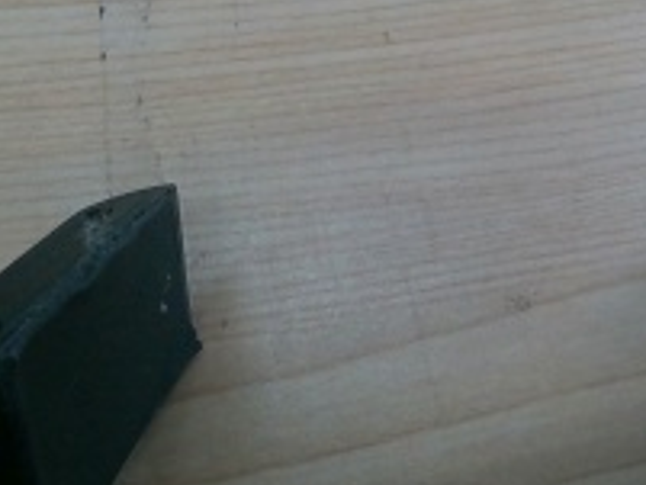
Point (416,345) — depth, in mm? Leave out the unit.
99
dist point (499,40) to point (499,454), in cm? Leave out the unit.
6.9
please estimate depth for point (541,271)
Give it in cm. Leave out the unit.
10.1
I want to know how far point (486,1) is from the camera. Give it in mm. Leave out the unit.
122
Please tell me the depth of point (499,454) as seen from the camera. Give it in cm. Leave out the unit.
9.2
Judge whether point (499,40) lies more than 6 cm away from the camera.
Yes
